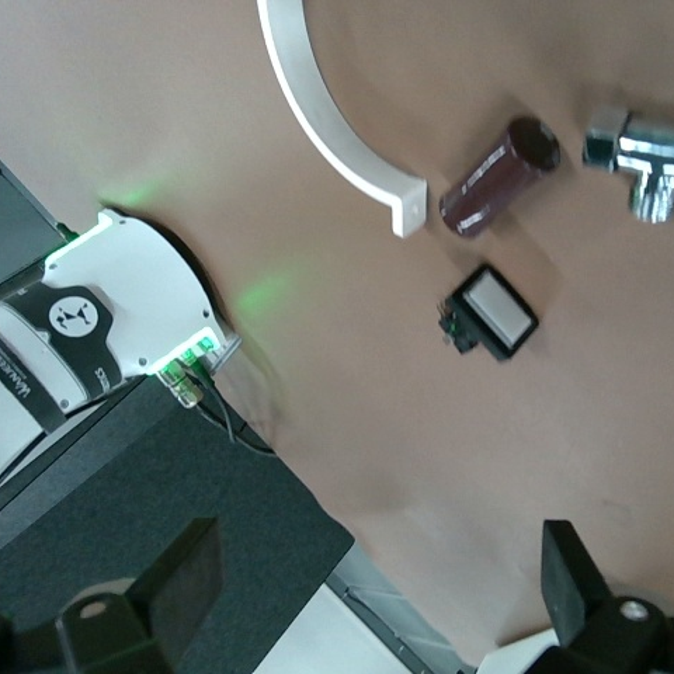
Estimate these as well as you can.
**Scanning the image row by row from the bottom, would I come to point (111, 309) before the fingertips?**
No.

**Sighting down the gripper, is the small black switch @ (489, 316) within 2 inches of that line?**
no

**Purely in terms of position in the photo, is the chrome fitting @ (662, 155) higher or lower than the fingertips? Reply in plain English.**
In the photo, the chrome fitting @ (662, 155) appears higher than the fingertips.

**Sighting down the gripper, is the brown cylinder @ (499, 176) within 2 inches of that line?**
no

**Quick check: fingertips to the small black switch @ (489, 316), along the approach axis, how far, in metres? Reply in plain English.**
The remaining forward travel before the fingers are even with the small black switch @ (489, 316) is 0.149 metres.

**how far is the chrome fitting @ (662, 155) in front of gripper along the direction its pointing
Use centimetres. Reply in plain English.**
Only counting the approach direction, the chrome fitting @ (662, 155) is forward of the fingertip plane by 5.3 centimetres.

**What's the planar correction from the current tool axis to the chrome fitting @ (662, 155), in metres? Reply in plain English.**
To center the chrome fitting @ (662, 155) on the tool axis, the gripper moves 0.104 metres right and 0.130 metres up.

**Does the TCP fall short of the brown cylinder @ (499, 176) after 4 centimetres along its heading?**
yes

